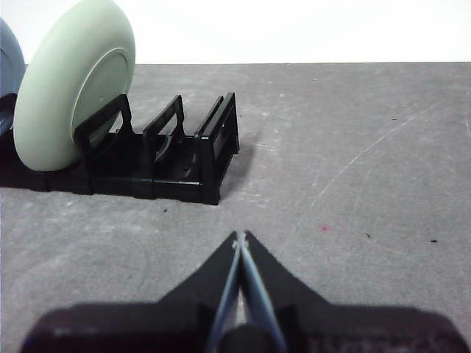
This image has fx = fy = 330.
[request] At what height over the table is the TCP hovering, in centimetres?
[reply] 12.0
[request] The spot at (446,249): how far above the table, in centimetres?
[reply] 0.0
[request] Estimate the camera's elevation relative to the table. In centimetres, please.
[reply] 21.6
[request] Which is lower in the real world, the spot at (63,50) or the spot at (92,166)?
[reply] spot at (92,166)
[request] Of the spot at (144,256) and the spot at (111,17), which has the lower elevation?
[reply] spot at (144,256)
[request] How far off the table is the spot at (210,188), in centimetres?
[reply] 1.8
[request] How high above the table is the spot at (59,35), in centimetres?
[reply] 16.7
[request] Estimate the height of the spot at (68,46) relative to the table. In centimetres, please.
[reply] 15.8
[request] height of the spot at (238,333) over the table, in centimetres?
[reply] 13.5
